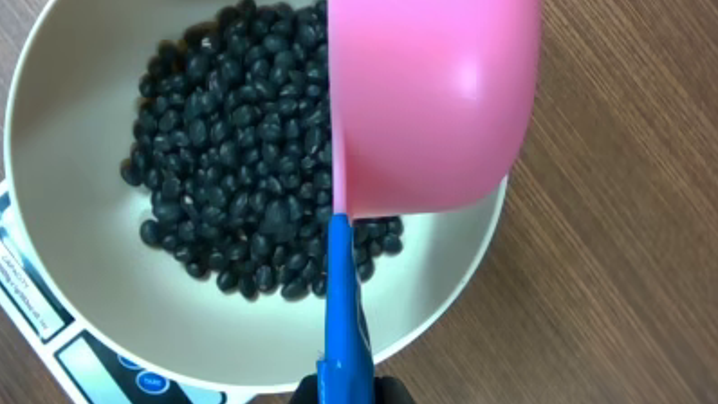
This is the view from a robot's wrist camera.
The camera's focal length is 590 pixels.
At what distance from the camera does the pink plastic scoop at pixel (435,47) appear, in cm? Answer: approximately 10.4 cm
Depth of pixel (711,321) minus depth of pixel (94,82), in cm? Answer: approximately 7.4 cm
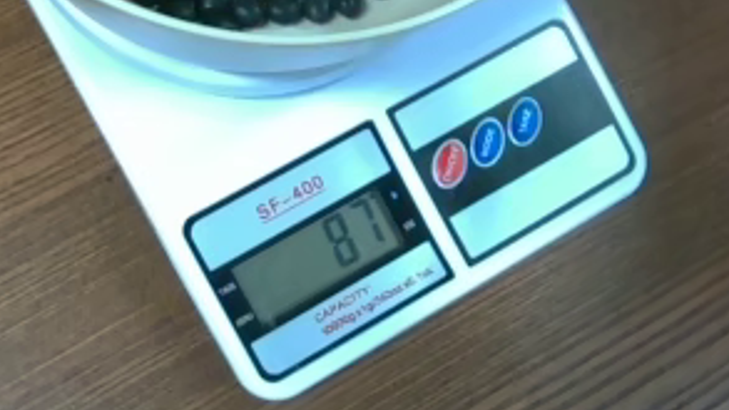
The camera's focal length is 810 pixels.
At what distance from the camera does the white scale at pixel (419,229) appear, in cm? Answer: approximately 25.6 cm
Depth of pixel (603,279) minus depth of pixel (78,346), in cm? Answer: approximately 4.6 cm
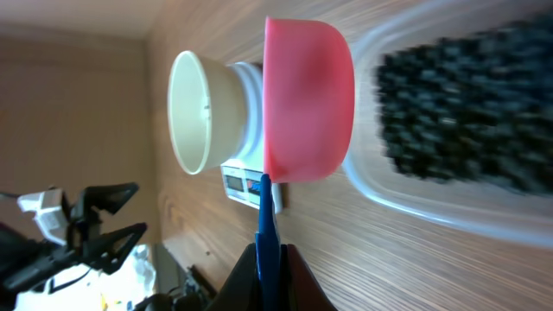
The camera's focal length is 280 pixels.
At what distance from the camera does pixel (538,129) appear, in cm? Answer: approximately 14.6 cm
Depth of pixel (14,285) minus depth of pixel (251,260), in cm? Answer: approximately 31.2 cm
